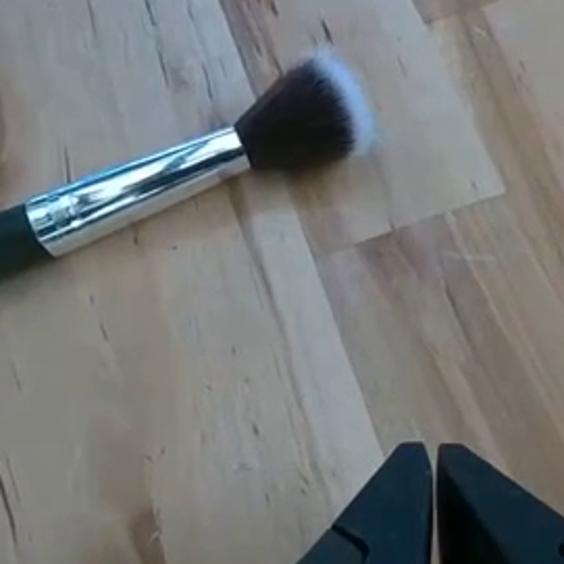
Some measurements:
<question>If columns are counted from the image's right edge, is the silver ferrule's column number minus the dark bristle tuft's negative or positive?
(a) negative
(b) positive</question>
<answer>(b) positive</answer>
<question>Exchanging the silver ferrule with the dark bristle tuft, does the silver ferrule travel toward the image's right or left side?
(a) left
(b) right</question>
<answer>(b) right</answer>
